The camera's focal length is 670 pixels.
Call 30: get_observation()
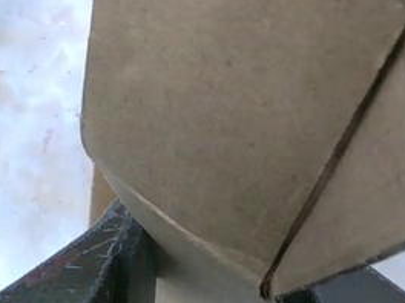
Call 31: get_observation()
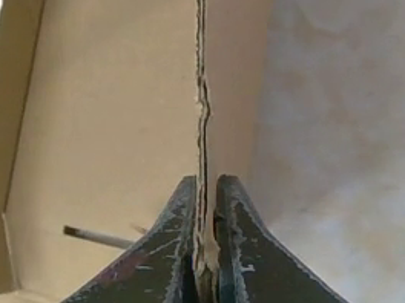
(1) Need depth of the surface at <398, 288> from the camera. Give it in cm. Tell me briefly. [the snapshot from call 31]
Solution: Around 28.8 cm.
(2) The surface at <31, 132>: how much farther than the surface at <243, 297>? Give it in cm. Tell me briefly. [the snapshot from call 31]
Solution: Estimated 25.7 cm.
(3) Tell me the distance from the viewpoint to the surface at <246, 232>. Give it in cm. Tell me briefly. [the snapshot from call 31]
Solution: About 11.0 cm.
